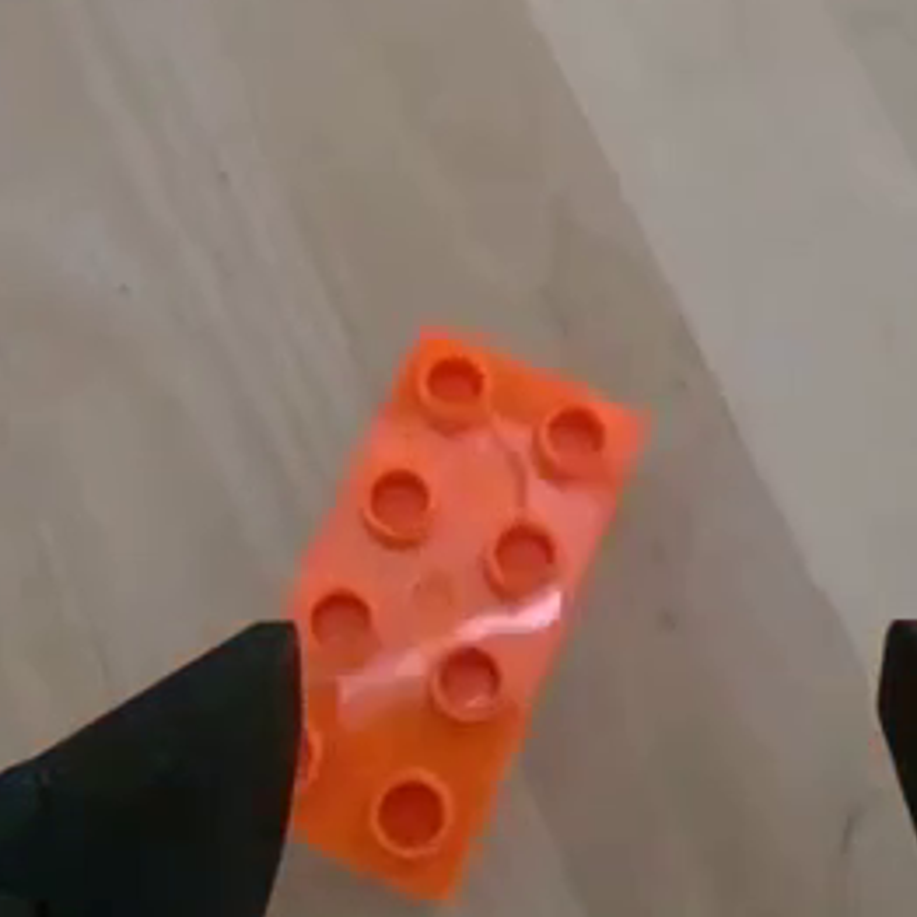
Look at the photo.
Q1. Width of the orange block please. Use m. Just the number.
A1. 0.031

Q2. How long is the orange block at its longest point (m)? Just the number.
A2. 0.062

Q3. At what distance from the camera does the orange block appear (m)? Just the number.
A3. 0.135

